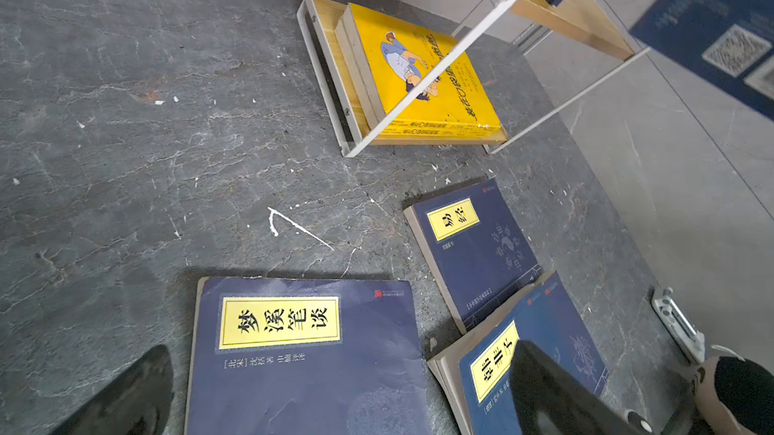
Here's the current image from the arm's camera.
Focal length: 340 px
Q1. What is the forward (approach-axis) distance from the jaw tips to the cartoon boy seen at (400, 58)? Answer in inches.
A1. Estimated 13.8in.

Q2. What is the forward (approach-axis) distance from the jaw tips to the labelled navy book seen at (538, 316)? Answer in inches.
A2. Estimated 8.3in.

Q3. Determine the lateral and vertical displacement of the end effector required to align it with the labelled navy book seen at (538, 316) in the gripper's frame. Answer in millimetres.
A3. Go 223mm right and 220mm down.

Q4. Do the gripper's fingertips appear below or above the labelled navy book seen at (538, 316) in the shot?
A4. The gripper's fingertips appear below the labelled navy book seen at (538, 316) in the shot.

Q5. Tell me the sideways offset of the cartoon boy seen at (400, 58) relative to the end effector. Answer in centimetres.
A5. 7.1cm right.

